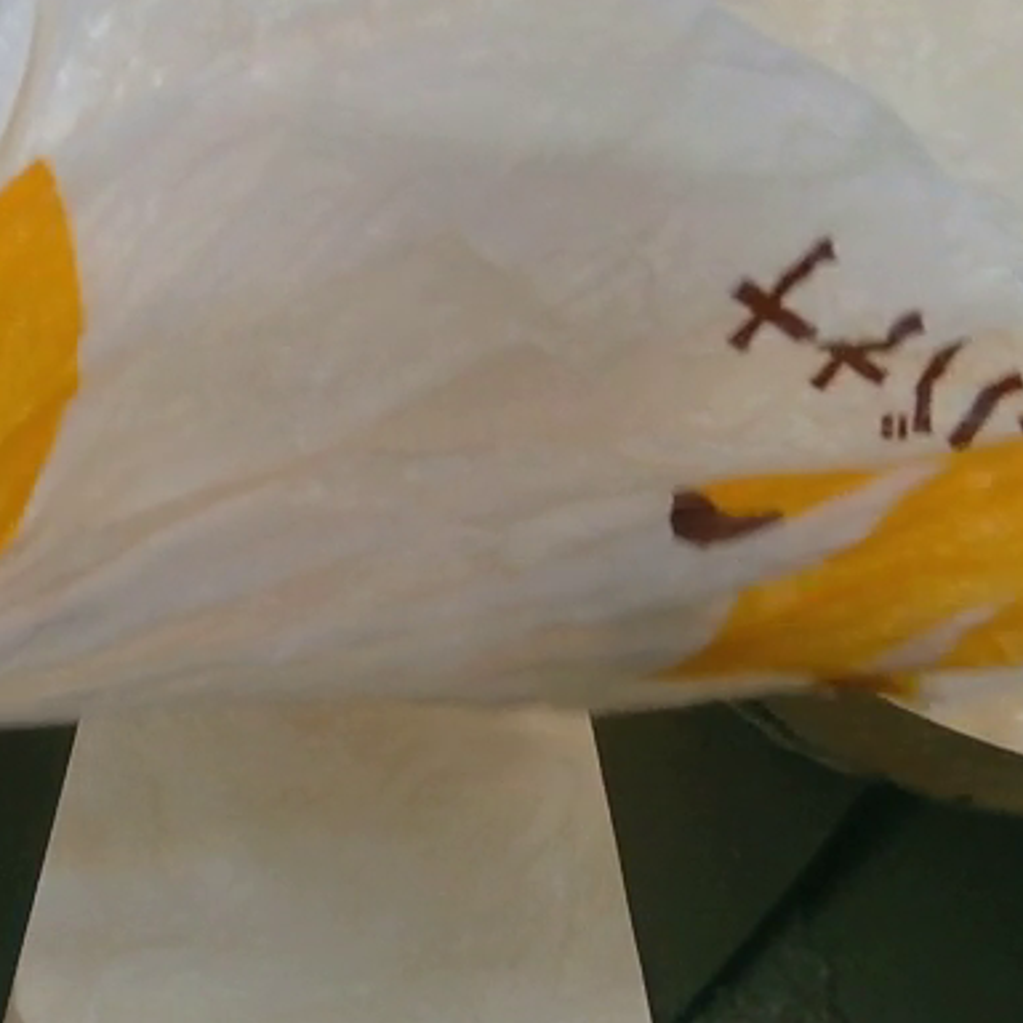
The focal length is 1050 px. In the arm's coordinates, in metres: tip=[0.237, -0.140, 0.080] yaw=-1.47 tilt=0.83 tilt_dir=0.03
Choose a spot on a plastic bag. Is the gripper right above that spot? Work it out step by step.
Plastic bag: at (632, 257)
Spot straight below the gripper: (322, 508)
Offset right in the picture ~ 0.053 m
Offset up in the picture ~ 0.048 m
Picture right, in the arm's axes = (cos(yaw), sin(yaw)) = (cos(-1.47), sin(-1.47)) = (0.101, -0.995)
Picture up, in the arm's axes = (-sin(yaw), cos(yaw)) = (0.995, 0.101)
Move = offset right * picture right + offset up * picture up = 0.053 * (0.101, -0.995) + 0.048 * (0.995, 0.101) = (0.053, -0.048) m
Goal = tip + move = (0.237, -0.140) + (0.053, -0.048) = (0.290, -0.188) m
Length of the move = sqrt(0.053**2 + (-0.048)**2) = 0.072 m
Lined up (within 0.02 m)? 0.072 >= 0.02, so no
